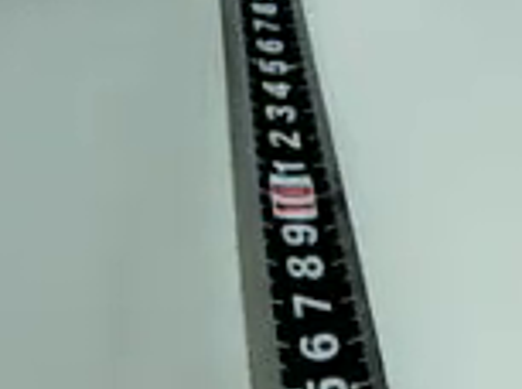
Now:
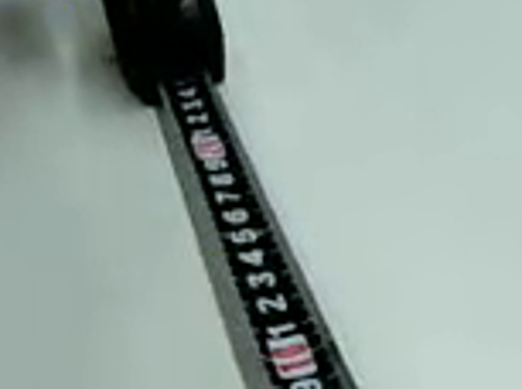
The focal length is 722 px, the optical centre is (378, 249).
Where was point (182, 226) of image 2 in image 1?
[213, 52]
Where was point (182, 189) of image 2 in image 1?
[222, 15]
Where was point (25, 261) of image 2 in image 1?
[44, 67]
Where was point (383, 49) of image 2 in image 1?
out of view
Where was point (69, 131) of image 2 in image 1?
out of view
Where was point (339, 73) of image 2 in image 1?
out of view
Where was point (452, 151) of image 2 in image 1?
out of view
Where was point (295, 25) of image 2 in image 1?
out of view
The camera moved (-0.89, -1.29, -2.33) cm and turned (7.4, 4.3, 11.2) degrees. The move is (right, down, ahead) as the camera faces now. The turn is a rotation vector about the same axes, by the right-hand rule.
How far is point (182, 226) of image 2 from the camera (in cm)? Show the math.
In image 1: (213, 52)
Lens distortion: too large to triangulate
Estimated depth ≈ 24.2 cm
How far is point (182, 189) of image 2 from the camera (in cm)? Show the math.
In image 1: (222, 15)
Lens distortion: too large to triangulate
Estimated depth ≈ 25.4 cm
